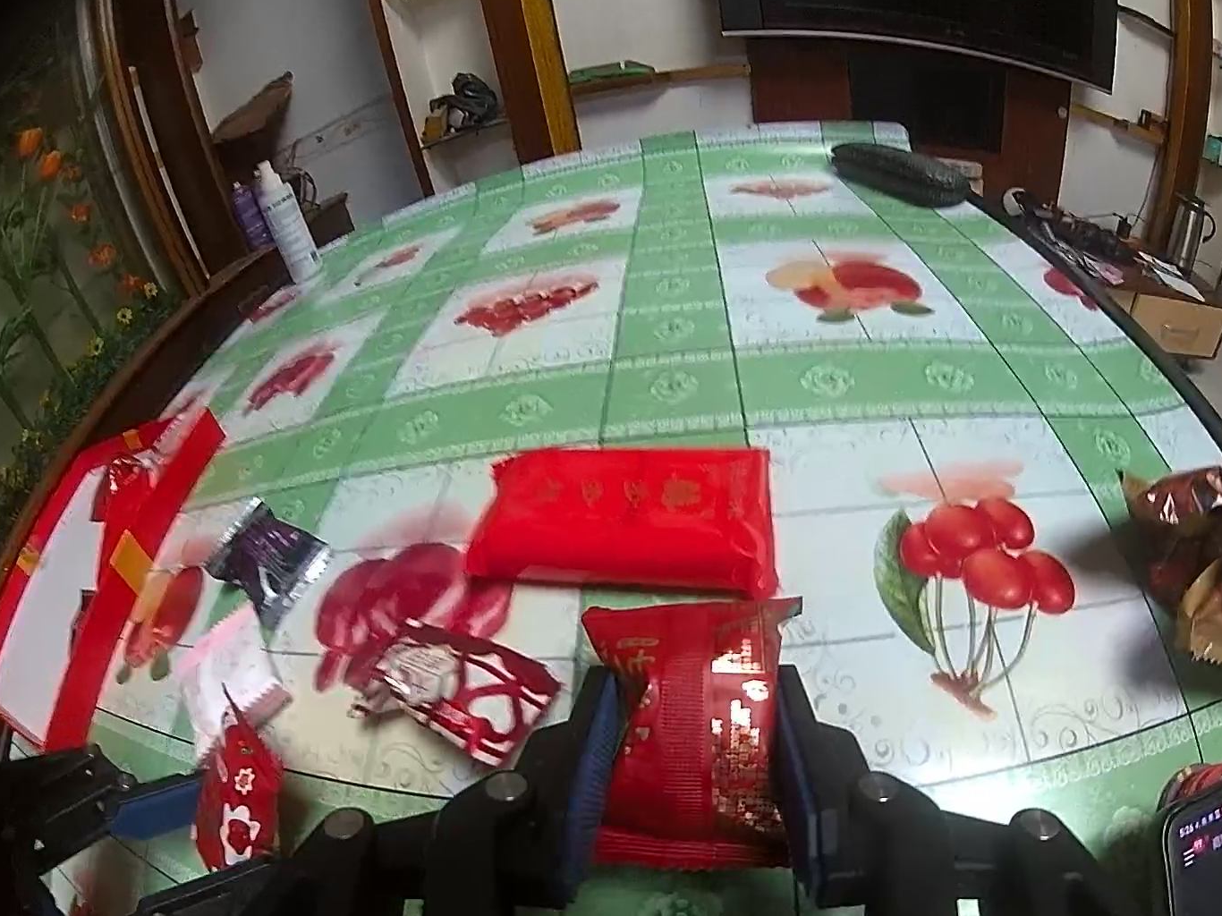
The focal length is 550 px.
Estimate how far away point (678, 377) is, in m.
0.243
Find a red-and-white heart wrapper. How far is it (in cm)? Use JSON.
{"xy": [447, 685], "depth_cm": 13.2}
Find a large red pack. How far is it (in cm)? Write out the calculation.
Pixel: (631, 511)
Edge pixels: (479, 519), (772, 524)
Apparent span = √((772 - 479)² + (524 - 519)²) = 293 px
True span ≈ 9.8 cm
Depth = focal length · true span / apparent span = 550 · 9.8 / 293 = 18.4 cm
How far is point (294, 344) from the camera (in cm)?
36.6
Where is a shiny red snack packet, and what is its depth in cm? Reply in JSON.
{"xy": [689, 766], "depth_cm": 9.9}
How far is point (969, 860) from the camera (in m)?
0.065
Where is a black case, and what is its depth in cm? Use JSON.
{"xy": [903, 171], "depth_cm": 37.5}
